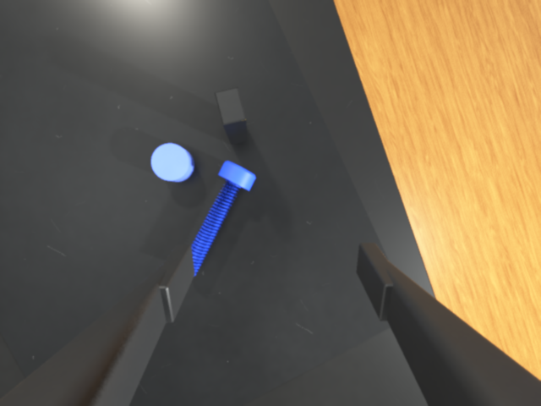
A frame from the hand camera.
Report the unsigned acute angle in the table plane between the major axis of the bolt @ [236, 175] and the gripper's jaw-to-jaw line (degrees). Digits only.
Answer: 62
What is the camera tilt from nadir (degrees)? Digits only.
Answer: 4
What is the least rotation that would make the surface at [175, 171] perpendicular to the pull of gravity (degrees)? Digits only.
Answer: 0
